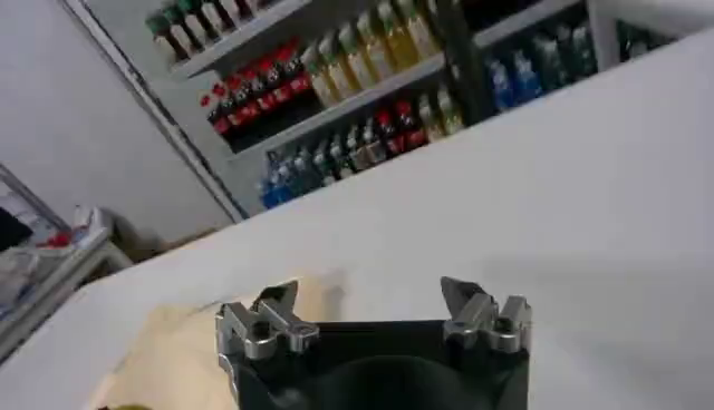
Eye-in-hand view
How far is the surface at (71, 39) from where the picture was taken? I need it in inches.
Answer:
73.7 in
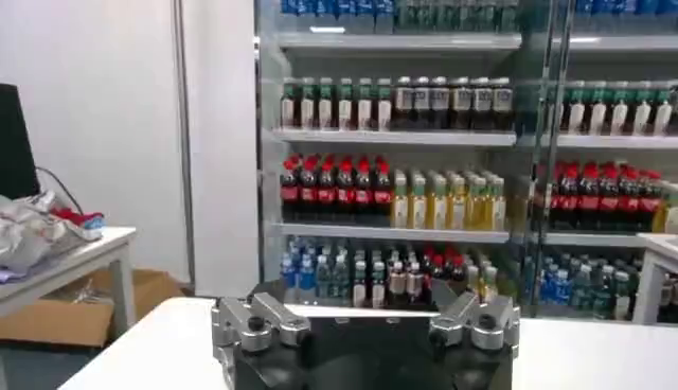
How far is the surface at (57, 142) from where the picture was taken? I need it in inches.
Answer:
78.2 in
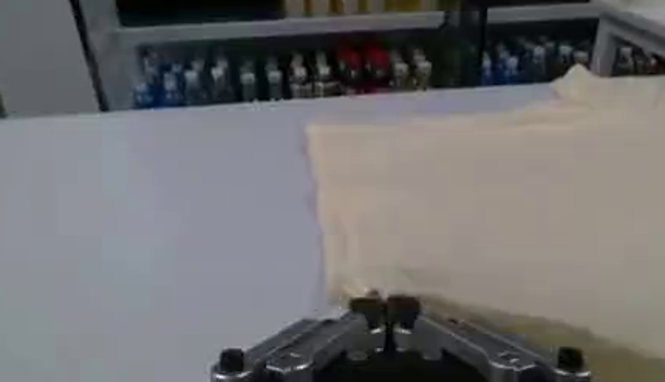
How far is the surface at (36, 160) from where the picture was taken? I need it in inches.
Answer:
22.1 in
